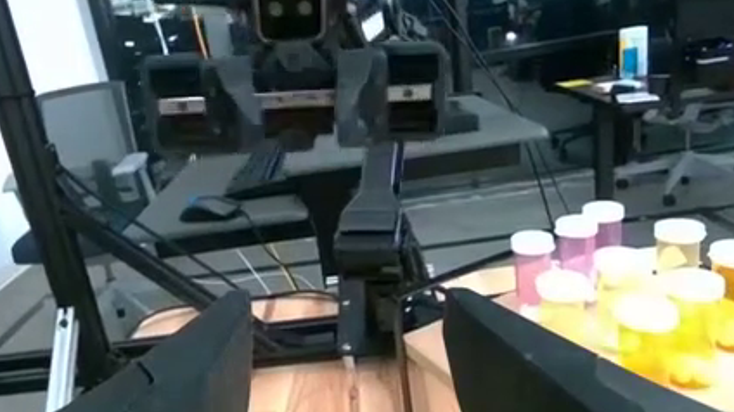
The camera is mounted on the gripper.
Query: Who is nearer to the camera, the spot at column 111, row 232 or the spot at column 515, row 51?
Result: the spot at column 111, row 232
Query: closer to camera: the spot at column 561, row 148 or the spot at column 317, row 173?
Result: the spot at column 317, row 173
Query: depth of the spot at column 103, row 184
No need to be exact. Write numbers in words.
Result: two hundred forty-three centimetres
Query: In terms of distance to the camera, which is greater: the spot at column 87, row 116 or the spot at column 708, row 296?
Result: the spot at column 87, row 116
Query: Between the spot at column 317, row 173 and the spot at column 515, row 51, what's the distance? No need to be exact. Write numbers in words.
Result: two hundred ninety-one centimetres
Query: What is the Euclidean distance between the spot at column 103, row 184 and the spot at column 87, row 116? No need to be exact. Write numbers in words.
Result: thirty-four centimetres
